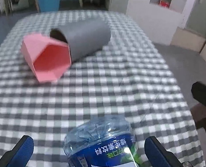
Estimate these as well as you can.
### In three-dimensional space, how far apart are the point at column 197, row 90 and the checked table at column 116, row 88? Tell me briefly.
Close to 12.7 cm.

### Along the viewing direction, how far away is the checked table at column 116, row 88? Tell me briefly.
About 21.5 cm.

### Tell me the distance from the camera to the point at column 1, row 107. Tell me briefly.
Its depth is about 16.4 cm.

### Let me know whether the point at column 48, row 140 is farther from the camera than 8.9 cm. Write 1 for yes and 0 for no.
1

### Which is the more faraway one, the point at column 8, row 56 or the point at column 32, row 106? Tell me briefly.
The point at column 8, row 56 is further away.

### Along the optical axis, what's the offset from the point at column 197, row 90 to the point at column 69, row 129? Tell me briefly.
Just about 5.2 cm.

